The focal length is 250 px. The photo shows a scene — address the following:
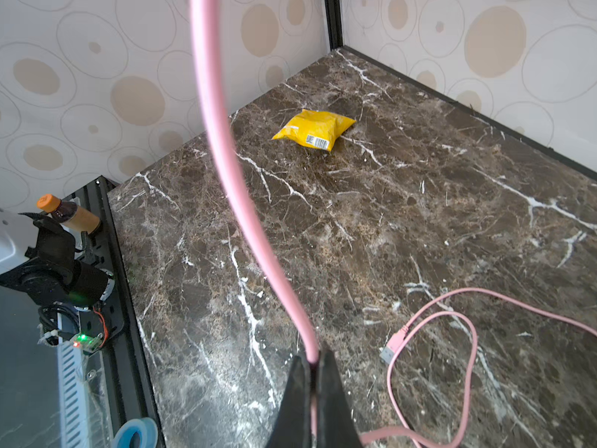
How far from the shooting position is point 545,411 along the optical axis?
256 millimetres

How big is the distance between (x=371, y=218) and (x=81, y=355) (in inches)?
20.11

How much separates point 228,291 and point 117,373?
196 millimetres

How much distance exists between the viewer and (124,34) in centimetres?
52.0

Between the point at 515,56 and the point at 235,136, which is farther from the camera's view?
the point at 235,136

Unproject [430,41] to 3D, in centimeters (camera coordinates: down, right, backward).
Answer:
(-36.5, 28.3, -51.5)

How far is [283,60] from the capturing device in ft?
2.36

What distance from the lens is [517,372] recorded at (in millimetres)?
277

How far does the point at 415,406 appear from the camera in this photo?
0.29 metres

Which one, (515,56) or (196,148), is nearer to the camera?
(515,56)

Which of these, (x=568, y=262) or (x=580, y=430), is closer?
(x=580, y=430)

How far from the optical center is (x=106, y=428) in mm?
361

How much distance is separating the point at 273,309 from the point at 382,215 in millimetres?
226

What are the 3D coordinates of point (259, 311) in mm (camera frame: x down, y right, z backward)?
(125, -58, -389)

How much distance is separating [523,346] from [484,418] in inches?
3.66

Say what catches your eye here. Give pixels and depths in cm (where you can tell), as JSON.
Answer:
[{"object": "marble tabletop", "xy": [421, 213], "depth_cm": 40.2}, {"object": "orange-capped bottle", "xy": [68, 213], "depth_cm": 50.5}, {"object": "thin pink cable", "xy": [228, 174]}]

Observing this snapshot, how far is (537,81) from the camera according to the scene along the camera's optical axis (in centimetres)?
39.5

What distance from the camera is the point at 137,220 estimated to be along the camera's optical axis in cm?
54.9
